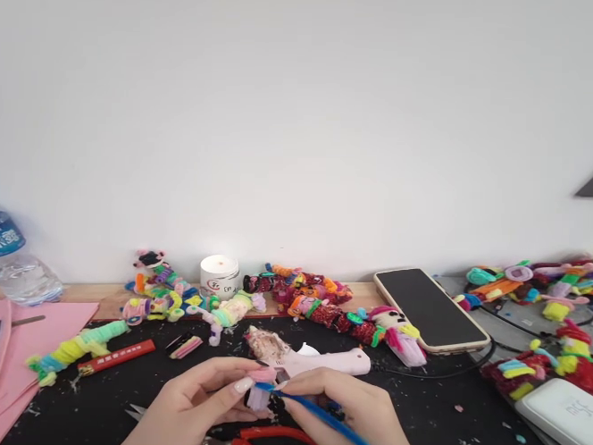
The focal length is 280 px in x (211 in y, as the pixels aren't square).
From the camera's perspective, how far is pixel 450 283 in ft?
1.55

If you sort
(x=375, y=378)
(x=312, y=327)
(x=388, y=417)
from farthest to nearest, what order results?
(x=312, y=327), (x=375, y=378), (x=388, y=417)

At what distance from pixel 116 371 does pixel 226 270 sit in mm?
192

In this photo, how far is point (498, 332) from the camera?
0.38m

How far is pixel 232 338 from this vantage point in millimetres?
322

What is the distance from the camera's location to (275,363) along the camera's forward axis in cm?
27.2

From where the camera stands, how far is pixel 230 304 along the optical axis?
34.1 cm

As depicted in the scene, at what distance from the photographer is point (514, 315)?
414 mm

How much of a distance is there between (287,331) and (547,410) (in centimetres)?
26.3

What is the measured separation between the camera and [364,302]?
42.7 cm

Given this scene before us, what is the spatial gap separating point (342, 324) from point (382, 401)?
15.1cm

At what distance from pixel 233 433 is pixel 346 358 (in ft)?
0.47

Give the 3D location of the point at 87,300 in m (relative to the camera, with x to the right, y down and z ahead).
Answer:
(-0.303, 0.150, 0.365)

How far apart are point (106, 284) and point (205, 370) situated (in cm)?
28.4

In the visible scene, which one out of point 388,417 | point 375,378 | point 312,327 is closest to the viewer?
point 388,417

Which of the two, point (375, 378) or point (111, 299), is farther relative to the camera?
point (111, 299)

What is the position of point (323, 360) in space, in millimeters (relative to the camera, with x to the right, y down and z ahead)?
(30, 199, 286)

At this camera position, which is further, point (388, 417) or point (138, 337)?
point (138, 337)

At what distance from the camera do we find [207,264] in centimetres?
36.6

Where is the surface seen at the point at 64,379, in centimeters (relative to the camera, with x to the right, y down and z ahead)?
(-24.2, 21.8, 24.7)

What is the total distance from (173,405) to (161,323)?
16.7 cm

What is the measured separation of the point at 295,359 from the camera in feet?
0.92
